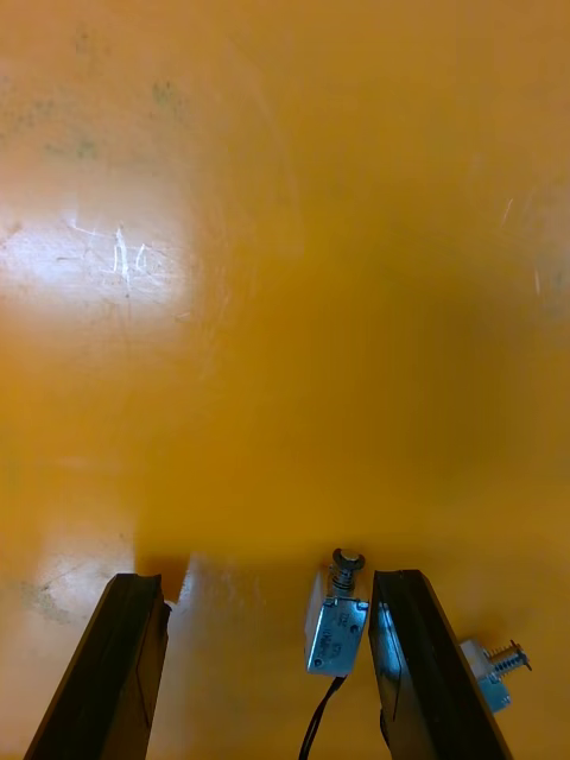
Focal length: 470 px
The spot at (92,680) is 34 mm above the work surface.
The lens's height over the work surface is 97 mm.
